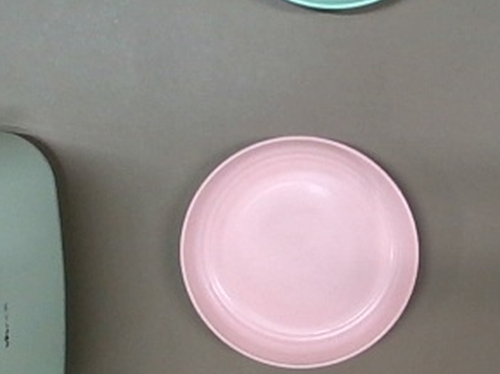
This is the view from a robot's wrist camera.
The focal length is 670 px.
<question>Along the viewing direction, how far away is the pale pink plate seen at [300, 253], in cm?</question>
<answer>57.6 cm</answer>
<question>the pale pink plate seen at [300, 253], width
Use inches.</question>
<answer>7.9 in</answer>
